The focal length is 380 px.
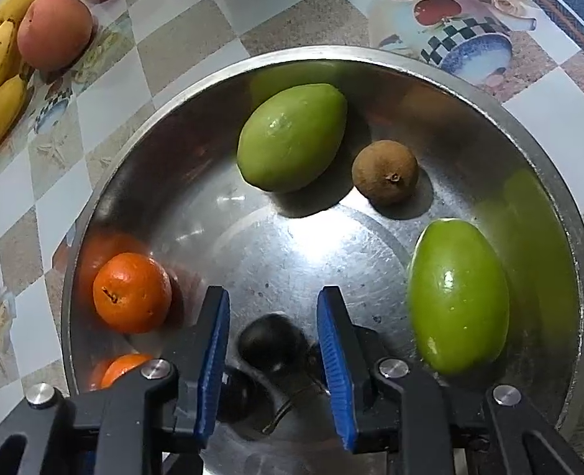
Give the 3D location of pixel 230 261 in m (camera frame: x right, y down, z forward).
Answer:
(-0.029, 0.012, 0.182)

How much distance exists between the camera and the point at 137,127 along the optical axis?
222 millimetres

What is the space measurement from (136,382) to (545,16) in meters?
0.235

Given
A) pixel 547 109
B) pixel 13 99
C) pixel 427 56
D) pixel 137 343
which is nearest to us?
pixel 547 109

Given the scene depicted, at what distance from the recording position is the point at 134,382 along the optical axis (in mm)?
74

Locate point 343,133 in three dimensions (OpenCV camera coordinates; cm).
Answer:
(2.2, -4.3, 15.5)

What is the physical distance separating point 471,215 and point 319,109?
0.251 ft

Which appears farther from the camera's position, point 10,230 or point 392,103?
point 10,230

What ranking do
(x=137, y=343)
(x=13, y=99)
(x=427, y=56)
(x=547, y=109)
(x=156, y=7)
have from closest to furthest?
(x=547, y=109), (x=427, y=56), (x=137, y=343), (x=156, y=7), (x=13, y=99)

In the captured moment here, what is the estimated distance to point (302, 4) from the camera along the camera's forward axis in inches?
7.76

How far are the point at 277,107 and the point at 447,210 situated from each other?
0.083 metres

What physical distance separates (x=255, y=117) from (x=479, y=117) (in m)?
0.091

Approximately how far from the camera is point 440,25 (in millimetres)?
164

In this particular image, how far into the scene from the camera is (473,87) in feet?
0.406

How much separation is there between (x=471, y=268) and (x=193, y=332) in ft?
0.291

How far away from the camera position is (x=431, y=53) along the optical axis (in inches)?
6.46

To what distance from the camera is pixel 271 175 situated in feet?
0.505

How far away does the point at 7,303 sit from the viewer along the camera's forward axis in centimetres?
24.4

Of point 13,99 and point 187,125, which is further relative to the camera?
point 13,99

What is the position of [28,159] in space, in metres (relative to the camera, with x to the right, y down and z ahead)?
(-0.225, -0.062, 0.264)

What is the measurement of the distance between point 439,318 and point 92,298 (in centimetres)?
16.5

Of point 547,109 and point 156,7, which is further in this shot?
point 156,7

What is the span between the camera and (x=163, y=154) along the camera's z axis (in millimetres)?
182
